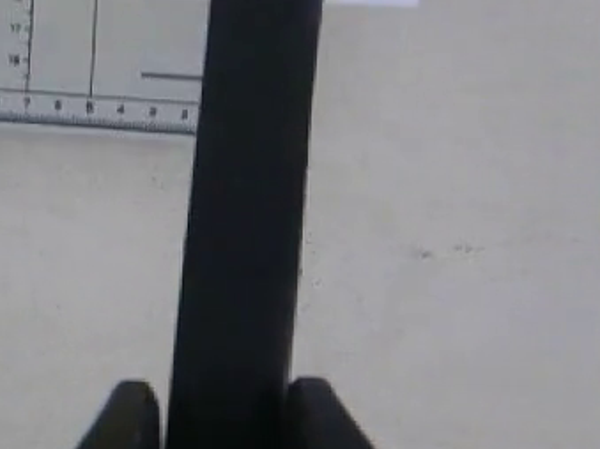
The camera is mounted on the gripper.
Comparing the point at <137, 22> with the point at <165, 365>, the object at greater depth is the point at <165, 365>.
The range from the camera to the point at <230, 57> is 11.6 cm.
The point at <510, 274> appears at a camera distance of 31.7 cm.
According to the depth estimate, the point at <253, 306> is 11.1 cm from the camera.
